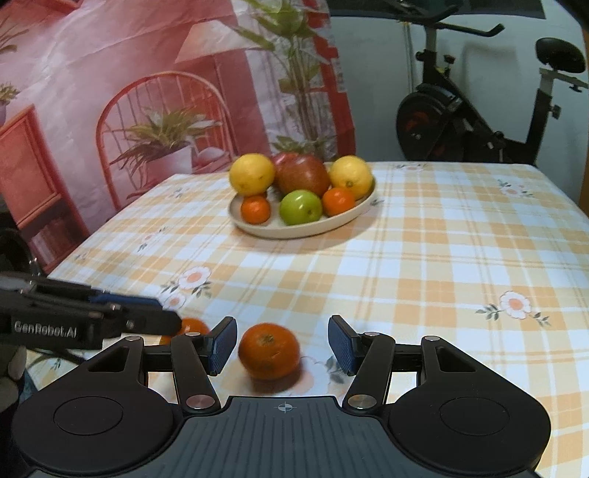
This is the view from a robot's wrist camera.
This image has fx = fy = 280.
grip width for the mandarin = 4 cm
